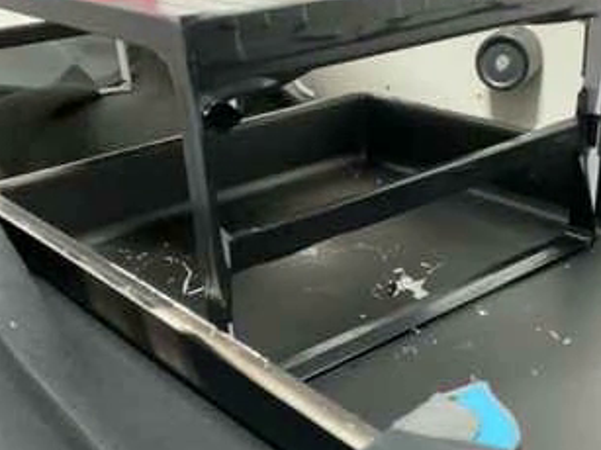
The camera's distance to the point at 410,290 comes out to 446 mm.
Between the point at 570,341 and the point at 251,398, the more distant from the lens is the point at 570,341.
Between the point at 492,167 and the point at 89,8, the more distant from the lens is the point at 492,167.
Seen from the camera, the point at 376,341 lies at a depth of 393 mm.
